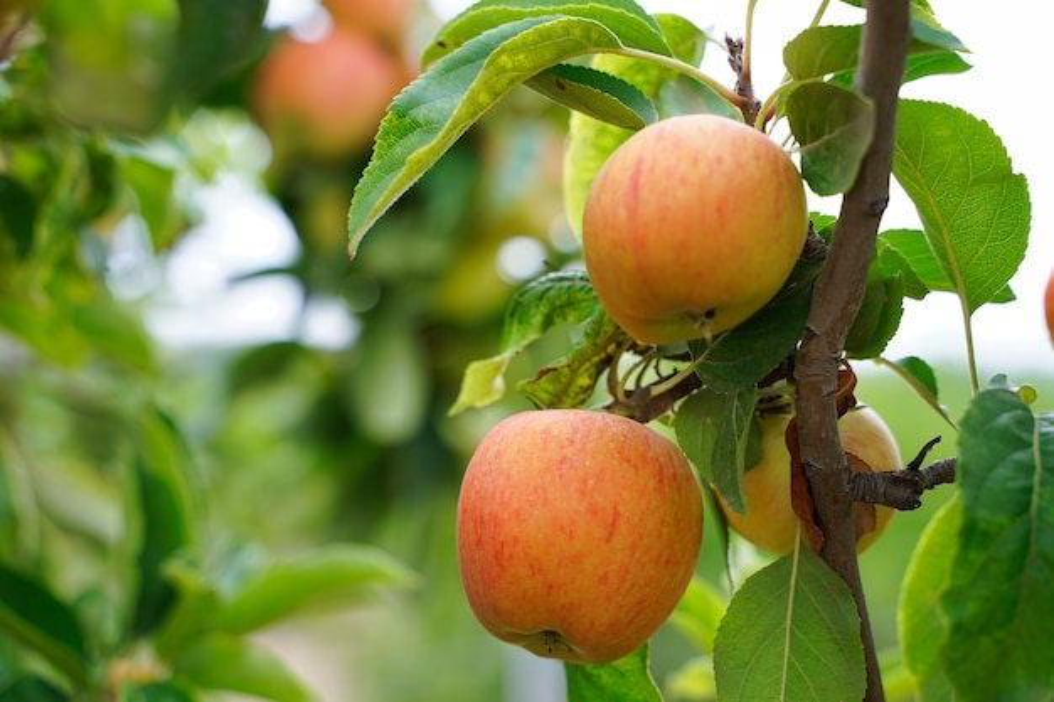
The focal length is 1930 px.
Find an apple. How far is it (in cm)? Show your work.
Location: (578, 534)
Edges: (568, 659), (585, 409)
Span in the image = √((585 − 568)² + (659 − 409)²) = 251 px
Physical span ≈ 7.5 cm
Depth = focal length × physical span / span in the image = 1930 × 7.5 / 251 = 57.7 cm
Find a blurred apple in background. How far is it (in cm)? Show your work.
Location: (777, 482)
Edges: (729, 522), (894, 440)
Span in the image = √((894 − 729)² + (522 − 440)²) = 184 px
Physical span ≈ 5.9 cm
Depth = focal length × physical span / span in the image = 1930 × 5.9 / 184 = 61.9 cm
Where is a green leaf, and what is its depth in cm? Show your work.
Location: (463, 101)
Edges: (349, 212), (578, 17)
Span in the image = √((578 − 349)² + (212 − 17)²) = 301 px
Physical span ≈ 8.6 cm
Depth = focal length × physical span / span in the image = 1930 × 8.6 / 301 = 55.1 cm
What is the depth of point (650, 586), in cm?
57.4
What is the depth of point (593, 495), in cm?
57.1
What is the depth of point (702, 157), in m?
0.53
